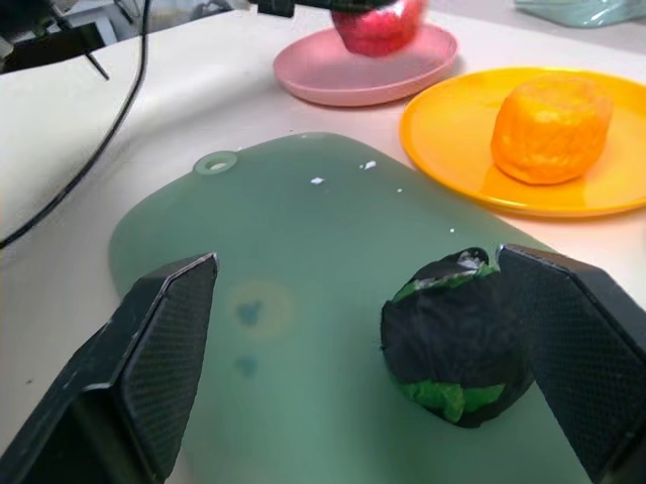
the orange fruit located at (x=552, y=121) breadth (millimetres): 64
